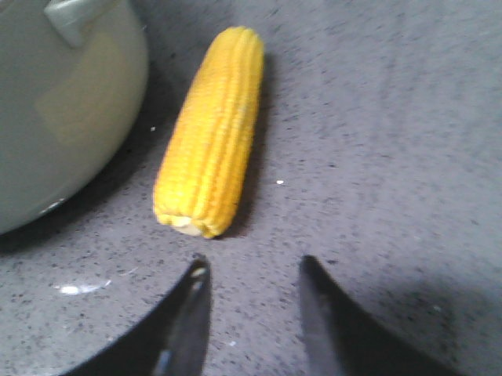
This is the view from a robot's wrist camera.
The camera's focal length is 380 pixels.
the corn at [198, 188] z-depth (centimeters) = 21
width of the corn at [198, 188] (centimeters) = 5
